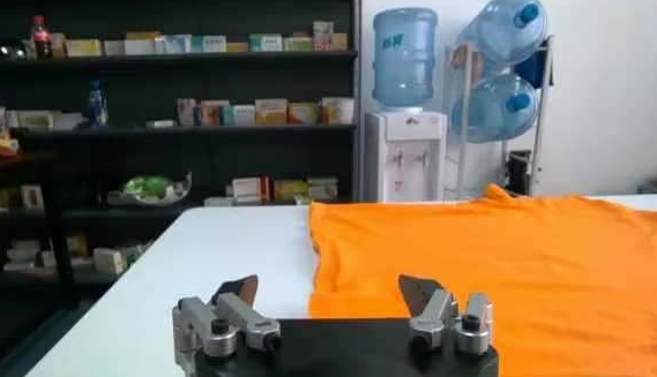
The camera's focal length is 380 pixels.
For the point at (x=410, y=155) versus the orange shirt at (x=497, y=278), closer to the camera is the orange shirt at (x=497, y=278).
Looking at the point at (x=627, y=159) and the point at (x=388, y=208), the one further back is the point at (x=627, y=159).
The segment joining the point at (x=410, y=155) and the orange shirt at (x=497, y=278) has a length of 1.2 meters.
Of the point at (x=652, y=347) and the point at (x=403, y=88), the one nearer the lens is the point at (x=652, y=347).
